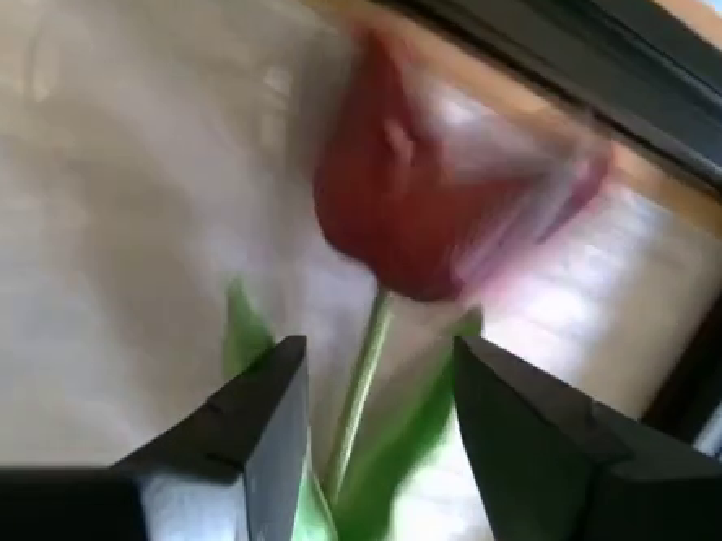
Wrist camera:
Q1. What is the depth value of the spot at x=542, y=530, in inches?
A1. 2.8 in.

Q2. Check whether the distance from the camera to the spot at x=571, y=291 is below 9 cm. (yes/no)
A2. No.

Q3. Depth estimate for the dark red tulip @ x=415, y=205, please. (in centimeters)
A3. 11.2 cm.

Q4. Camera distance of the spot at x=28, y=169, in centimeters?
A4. 9.8 cm.

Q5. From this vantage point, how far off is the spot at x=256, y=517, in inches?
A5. 2.7 in.

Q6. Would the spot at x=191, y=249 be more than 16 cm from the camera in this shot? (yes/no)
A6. No.

